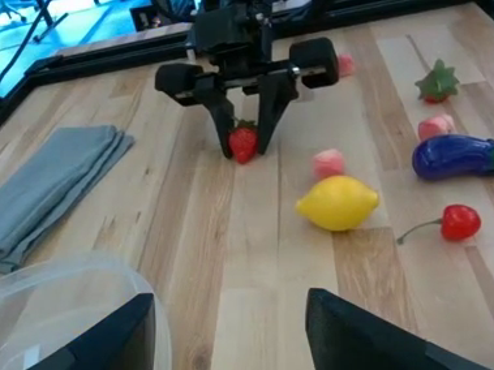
Q1. Would it be a mistake to describe the red strawberry at pixel (244, 134) as being to the right of the yellow lemon in this photo?
A1. Yes

Q2. Would someone who claims the yellow lemon lies left of the image centre be mistaken?
A2. Yes

